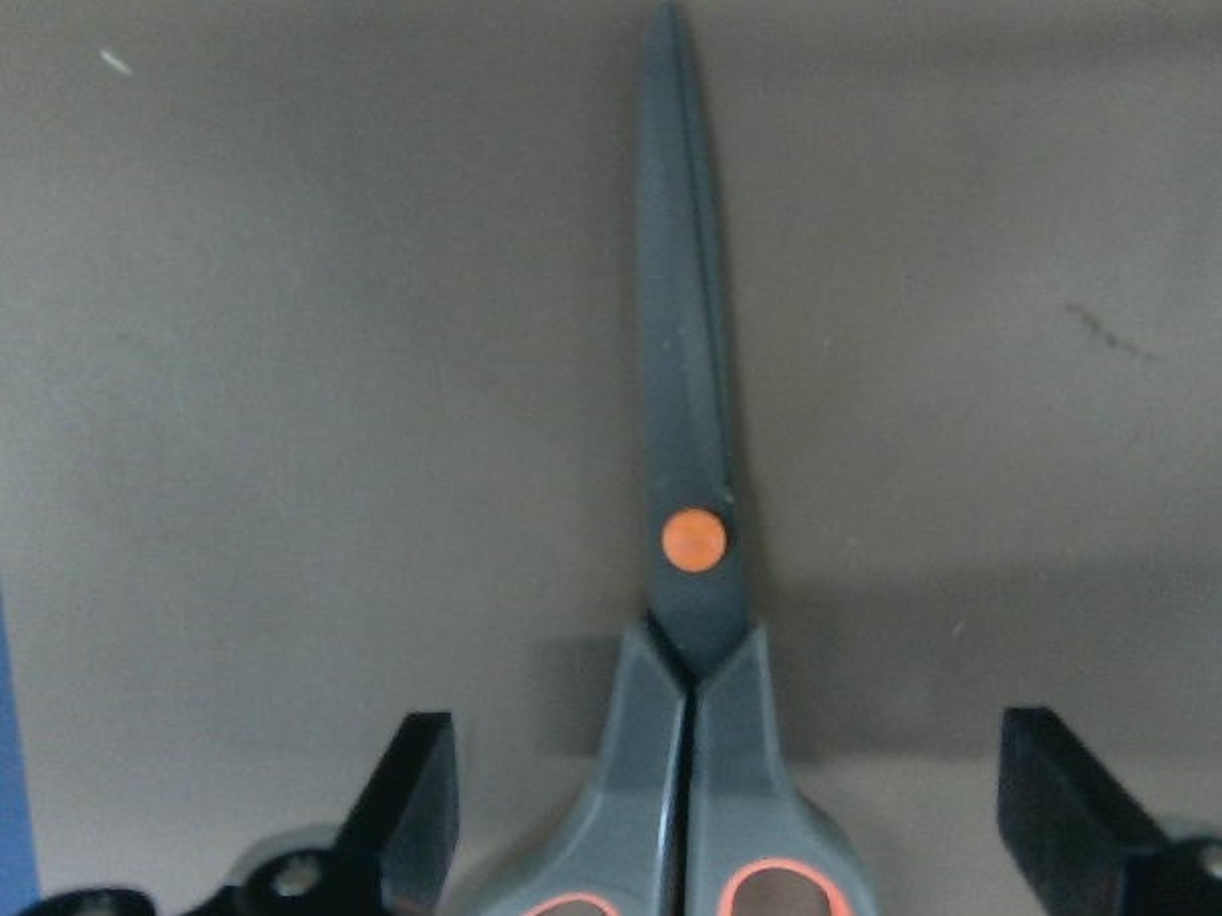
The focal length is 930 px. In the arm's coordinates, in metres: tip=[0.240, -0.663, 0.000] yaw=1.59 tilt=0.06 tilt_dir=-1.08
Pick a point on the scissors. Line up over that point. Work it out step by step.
Scissors: pixel (691, 810)
Going straight down, the gripper lands at: (721, 805)
Error right in the image ≈ -0.005 m
Error up in the image ≈ 0.001 m
Image right, in the arm's axes = (cos(yaw), sin(yaw)) = (cos(1.59), sin(1.59)) = (-0.019, 1.000)
Image up, in the arm's axes = (-sin(yaw), cos(yaw)) = (-1.000, -0.019)
Move = error right × image right + error up × image up = -0.005 × (-0.019, 1.000) + 0.001 × (-1.000, -0.019) = (-0.001, -0.005) m
Goal = tip + move = (0.240, -0.663) + (-0.001, -0.005) = (0.239, -0.668) m
Length of the move = √((-0.001)² + (-0.005)²) = 0.005 m
Lined up before moving (within 0.02 m)? 0.005 < 0.02, so yes
